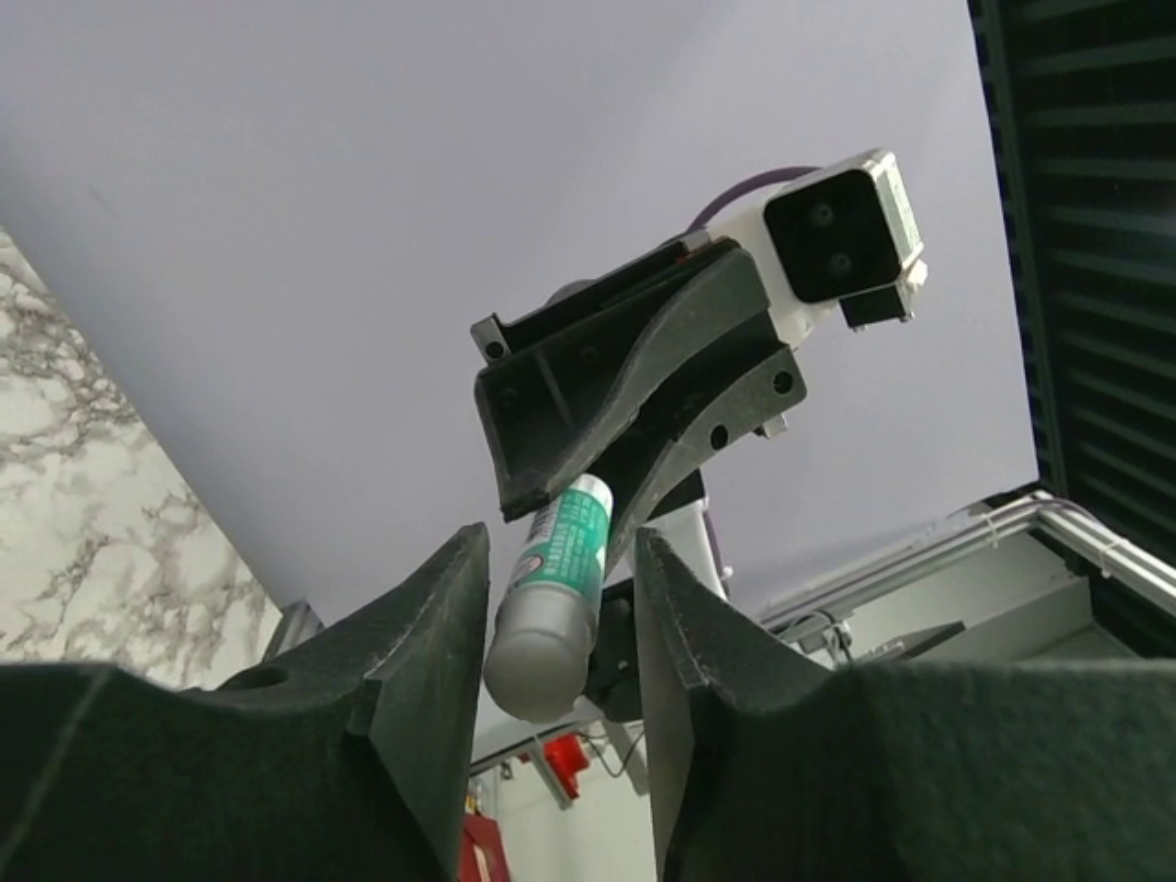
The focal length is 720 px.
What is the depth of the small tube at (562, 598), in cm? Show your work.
Real size ≈ 1.7 cm
Edge pixels: (509, 586), (598, 607)
Size in pixels = √((598 − 509)² + (607 − 586)²) = 91 px
Distance = focal length × real size ÷ size in pixels = 720 × 1.7 ÷ 91 = 13.5 cm
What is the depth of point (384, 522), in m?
0.871
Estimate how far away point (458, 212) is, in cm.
74.5
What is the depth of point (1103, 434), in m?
2.738
